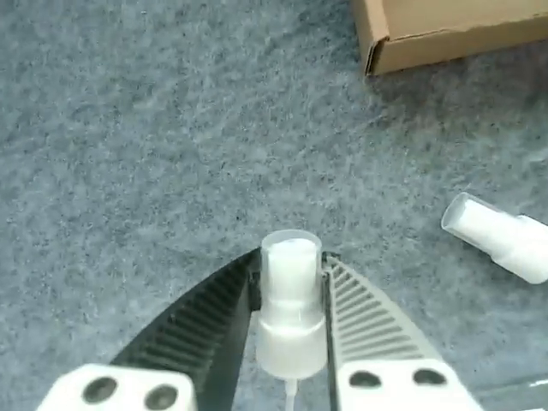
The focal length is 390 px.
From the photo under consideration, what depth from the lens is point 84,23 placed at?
189 millimetres

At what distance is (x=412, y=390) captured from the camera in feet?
0.24

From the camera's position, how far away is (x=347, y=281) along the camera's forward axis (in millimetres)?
115

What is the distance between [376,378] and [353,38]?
0.469 ft

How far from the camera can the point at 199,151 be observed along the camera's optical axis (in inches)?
7.24

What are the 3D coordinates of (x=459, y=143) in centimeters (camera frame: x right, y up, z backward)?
(7.9, 2.6, -16.5)

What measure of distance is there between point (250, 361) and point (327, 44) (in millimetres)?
150

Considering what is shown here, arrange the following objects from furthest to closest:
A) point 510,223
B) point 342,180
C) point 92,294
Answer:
point 92,294 → point 342,180 → point 510,223

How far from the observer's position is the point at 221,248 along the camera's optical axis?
0.18 meters

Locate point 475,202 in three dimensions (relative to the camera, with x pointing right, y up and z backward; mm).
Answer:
(81, 1, -155)

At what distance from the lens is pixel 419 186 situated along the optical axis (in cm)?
16.9

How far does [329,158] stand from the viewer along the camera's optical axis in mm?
175

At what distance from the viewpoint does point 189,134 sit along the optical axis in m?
0.18

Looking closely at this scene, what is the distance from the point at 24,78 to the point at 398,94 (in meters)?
0.18

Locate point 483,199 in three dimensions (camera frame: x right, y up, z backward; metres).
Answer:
(0.089, 0.002, -0.165)

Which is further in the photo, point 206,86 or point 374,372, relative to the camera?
point 206,86

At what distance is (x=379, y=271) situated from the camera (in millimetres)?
173

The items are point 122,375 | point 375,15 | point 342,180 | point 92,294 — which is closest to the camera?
point 122,375

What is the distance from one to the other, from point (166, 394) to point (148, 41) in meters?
0.16

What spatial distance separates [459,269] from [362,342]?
9.8 centimetres

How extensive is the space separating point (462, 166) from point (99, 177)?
16.9 cm

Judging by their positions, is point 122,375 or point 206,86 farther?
point 206,86

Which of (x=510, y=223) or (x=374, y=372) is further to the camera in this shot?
(x=510, y=223)
